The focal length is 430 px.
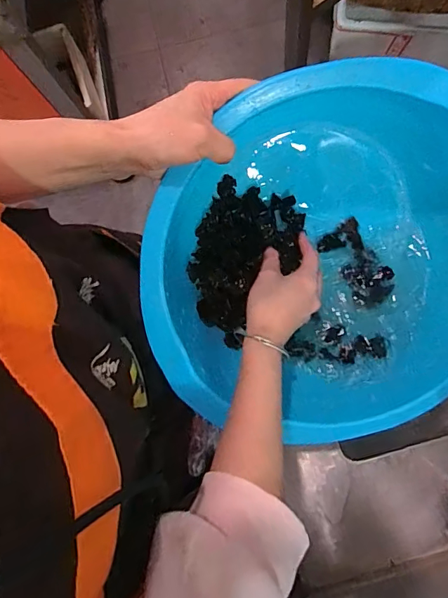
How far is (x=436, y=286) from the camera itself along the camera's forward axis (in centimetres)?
51.6

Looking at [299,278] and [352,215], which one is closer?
[299,278]

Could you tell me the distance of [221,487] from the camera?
367 mm

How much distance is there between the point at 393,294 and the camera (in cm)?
54.2

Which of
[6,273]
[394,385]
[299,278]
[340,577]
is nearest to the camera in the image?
[6,273]

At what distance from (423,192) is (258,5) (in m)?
1.63

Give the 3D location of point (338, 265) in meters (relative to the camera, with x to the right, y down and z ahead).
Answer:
(0.152, -0.051, 0.554)

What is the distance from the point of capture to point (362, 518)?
579mm

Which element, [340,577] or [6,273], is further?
[340,577]

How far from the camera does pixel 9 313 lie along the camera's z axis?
0.26m

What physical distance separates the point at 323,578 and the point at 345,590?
34 millimetres

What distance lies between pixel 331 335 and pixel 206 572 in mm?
303

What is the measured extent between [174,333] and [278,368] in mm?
103

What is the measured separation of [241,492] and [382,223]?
0.36 m

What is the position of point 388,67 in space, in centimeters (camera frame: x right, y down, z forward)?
(14.1, -19.7, 31.9)

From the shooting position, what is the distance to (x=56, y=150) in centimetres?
33.8

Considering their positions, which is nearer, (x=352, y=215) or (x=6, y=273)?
(x=6, y=273)

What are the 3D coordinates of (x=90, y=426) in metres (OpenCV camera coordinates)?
(-0.073, 0.065, 0.269)

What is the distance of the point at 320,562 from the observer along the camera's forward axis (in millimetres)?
583

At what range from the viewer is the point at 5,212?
0.981 feet

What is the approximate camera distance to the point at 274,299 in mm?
442

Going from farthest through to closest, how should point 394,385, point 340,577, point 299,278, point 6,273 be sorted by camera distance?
point 340,577 > point 394,385 > point 299,278 > point 6,273
